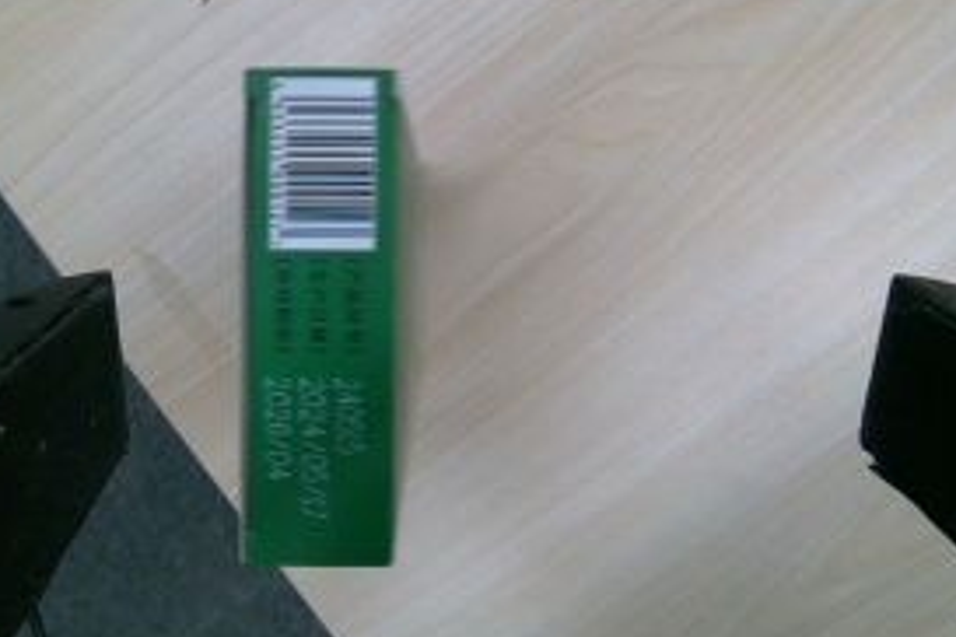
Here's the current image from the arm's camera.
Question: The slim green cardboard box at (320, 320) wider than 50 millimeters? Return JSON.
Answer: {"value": false}

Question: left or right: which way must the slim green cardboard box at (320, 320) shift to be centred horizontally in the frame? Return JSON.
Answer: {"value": "right"}

